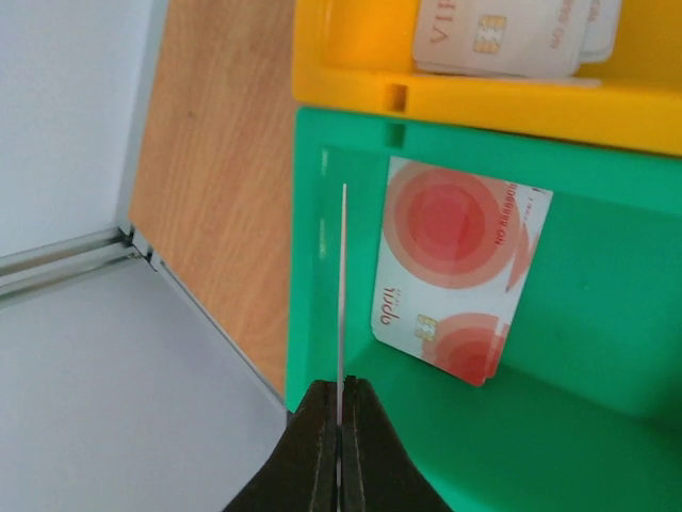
In this photo, of the spot at pixel (298, 141) and the spot at pixel (228, 188), the one closer to the camera is the spot at pixel (298, 141).
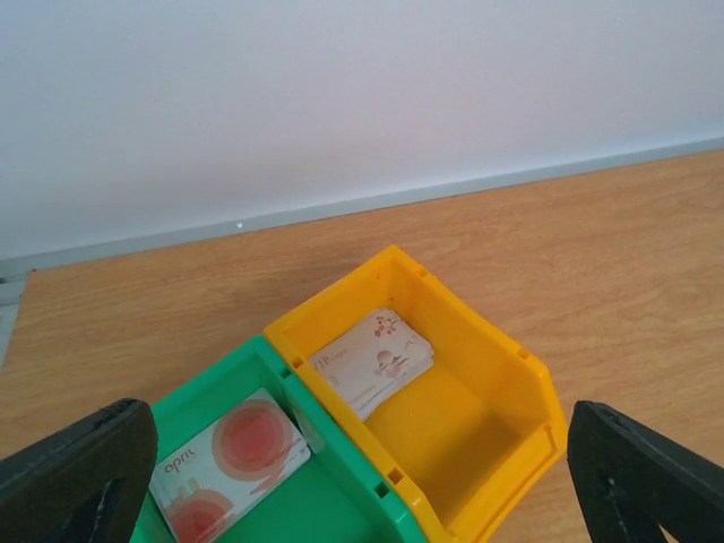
In this photo, of the spot at pixel (240, 517) and the spot at pixel (684, 337), the one closer to the camera is the spot at pixel (240, 517).
